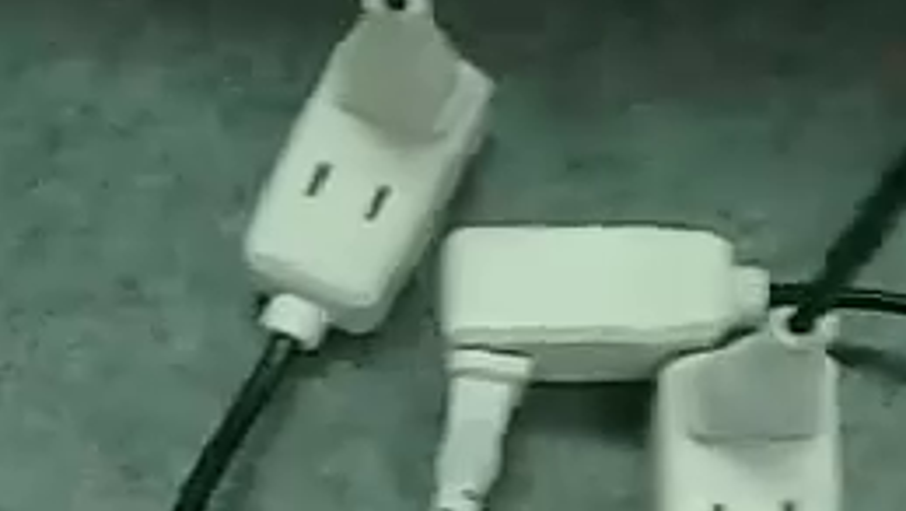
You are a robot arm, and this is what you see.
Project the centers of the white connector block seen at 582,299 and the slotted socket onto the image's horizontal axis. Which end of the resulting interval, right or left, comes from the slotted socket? left
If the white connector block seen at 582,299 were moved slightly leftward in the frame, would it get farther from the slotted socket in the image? no
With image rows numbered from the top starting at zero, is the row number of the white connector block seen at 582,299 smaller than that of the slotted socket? no
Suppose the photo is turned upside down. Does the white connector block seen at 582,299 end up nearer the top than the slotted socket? yes
